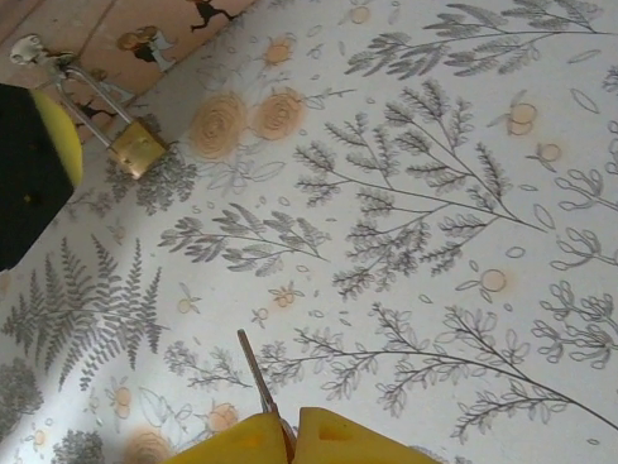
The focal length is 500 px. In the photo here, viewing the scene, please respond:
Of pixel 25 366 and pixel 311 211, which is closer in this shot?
pixel 311 211

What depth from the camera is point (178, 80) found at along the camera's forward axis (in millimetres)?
308

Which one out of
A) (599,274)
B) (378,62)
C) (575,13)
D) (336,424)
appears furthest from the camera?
(378,62)

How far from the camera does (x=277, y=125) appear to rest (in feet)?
0.87

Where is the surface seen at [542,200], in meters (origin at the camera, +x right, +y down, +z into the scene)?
(0.091, -0.012, 0.197)

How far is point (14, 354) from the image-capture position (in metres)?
0.33

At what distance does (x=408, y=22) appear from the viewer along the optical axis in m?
0.24

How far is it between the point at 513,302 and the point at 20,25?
271 mm

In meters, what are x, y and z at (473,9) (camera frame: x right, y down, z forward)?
(0.073, -0.100, 0.228)

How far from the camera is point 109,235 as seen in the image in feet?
1.02

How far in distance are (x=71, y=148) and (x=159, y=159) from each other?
13.2 cm

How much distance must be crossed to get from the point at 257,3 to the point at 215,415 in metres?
0.23

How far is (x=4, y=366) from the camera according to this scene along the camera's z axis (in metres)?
0.34

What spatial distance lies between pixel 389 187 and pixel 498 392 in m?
0.10

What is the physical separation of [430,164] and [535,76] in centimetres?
5.4

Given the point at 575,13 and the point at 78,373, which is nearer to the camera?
the point at 575,13

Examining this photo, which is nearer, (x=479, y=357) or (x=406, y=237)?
(x=479, y=357)

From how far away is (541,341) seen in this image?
0.19m

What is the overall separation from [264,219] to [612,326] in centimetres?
15.8

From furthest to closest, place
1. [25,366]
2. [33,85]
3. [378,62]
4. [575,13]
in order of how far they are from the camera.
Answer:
[25,366] → [33,85] → [378,62] → [575,13]

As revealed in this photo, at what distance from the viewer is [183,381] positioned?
0.26 meters

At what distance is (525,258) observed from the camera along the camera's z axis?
19.6 centimetres

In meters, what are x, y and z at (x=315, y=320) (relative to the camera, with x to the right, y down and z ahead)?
(0.003, 0.042, 0.232)
